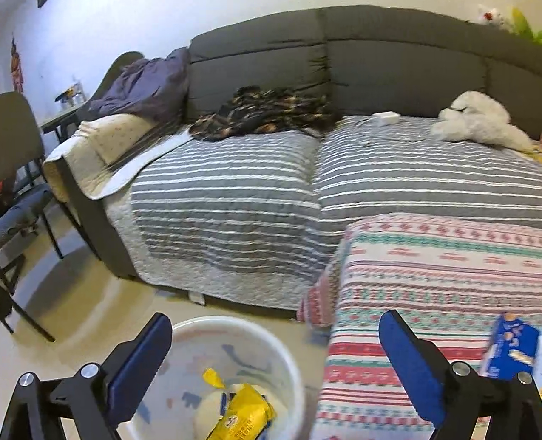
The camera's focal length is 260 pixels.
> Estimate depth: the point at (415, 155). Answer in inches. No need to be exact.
17in
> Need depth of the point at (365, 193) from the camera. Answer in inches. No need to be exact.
16in
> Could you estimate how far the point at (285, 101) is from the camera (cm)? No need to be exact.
70cm
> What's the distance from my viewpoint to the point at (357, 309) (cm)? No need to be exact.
25cm
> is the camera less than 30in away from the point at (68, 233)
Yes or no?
no
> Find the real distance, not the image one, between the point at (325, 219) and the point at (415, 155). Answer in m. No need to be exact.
0.22m
